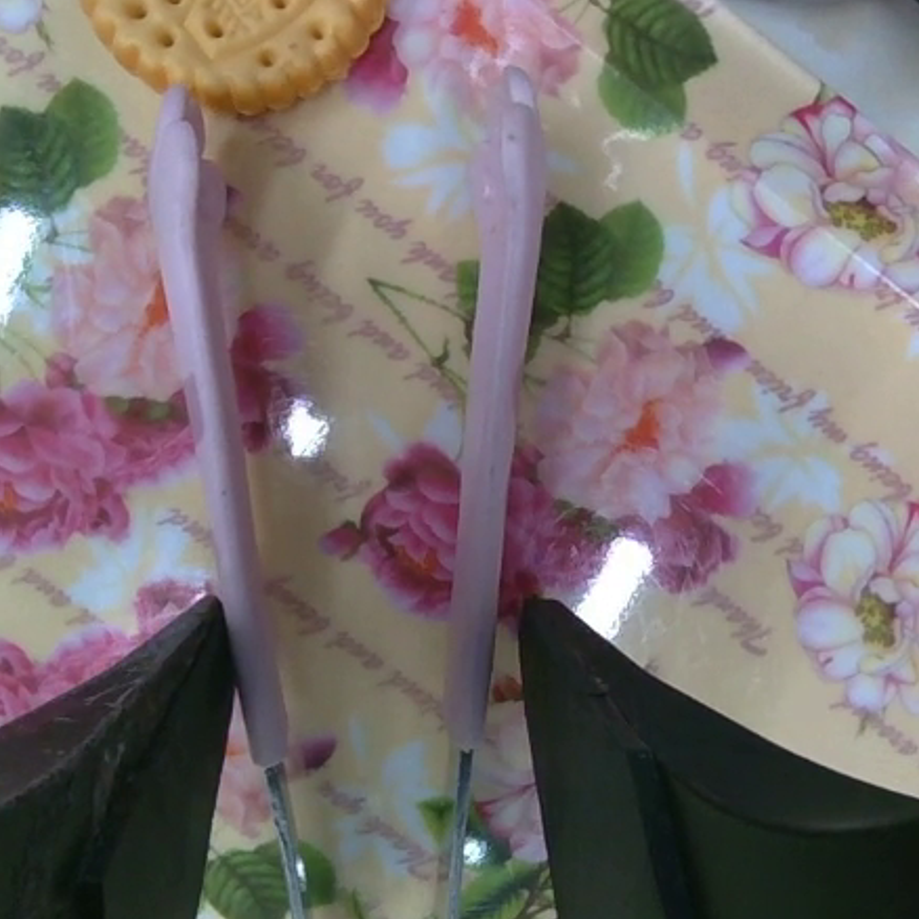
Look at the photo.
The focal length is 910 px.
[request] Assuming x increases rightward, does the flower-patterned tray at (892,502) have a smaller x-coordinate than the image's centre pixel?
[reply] no
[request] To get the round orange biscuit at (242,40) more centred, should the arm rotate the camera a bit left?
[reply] yes
